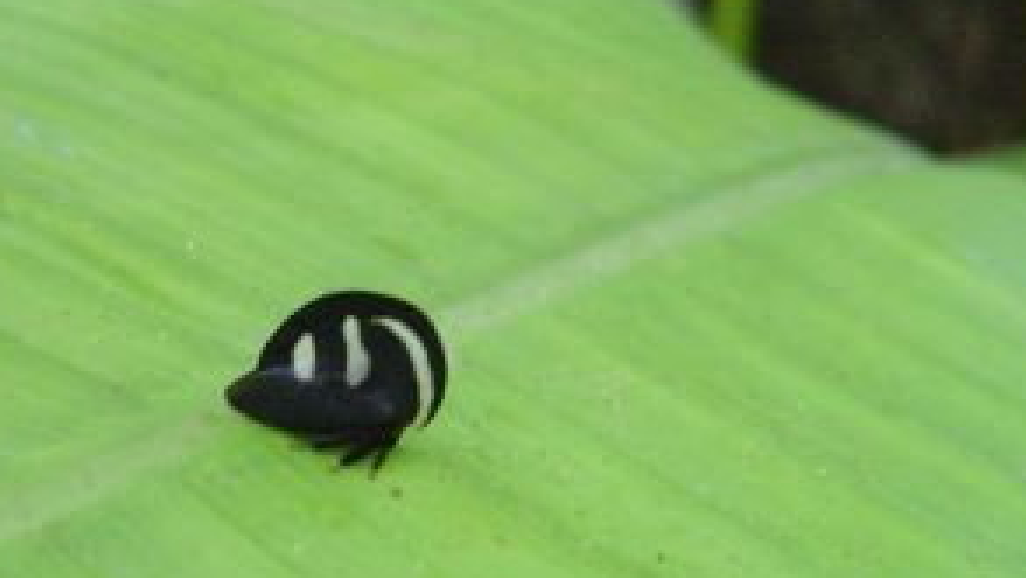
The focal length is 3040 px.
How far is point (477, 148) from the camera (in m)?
0.175
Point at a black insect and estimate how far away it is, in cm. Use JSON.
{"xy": [348, 376], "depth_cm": 13.9}
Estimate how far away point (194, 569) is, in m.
0.131
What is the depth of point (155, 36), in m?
0.171
